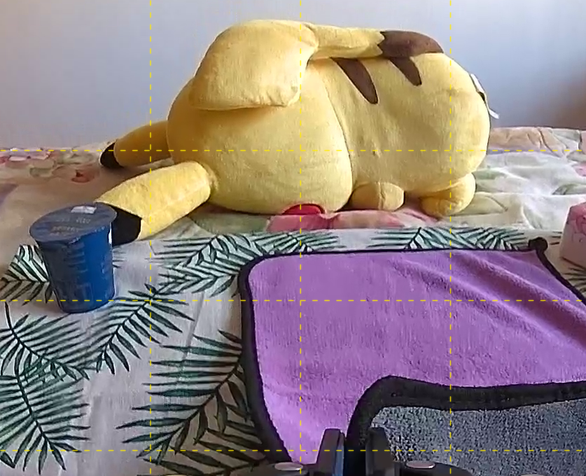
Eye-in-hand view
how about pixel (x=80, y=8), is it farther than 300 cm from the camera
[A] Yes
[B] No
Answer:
B
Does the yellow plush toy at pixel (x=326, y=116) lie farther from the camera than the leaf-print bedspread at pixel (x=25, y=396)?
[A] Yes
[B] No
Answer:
A
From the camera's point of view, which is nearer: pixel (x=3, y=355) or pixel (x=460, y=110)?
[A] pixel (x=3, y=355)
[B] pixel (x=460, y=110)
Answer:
A
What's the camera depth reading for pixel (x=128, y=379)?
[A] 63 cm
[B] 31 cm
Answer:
B
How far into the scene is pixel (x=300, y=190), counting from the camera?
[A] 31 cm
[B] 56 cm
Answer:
B
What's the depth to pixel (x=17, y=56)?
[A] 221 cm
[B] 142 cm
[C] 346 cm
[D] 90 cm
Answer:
B
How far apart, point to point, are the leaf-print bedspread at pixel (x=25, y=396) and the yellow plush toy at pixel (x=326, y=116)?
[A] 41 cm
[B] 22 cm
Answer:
A
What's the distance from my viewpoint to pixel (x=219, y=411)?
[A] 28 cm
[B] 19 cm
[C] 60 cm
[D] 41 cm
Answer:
A
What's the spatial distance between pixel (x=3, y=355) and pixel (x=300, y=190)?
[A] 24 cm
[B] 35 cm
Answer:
B
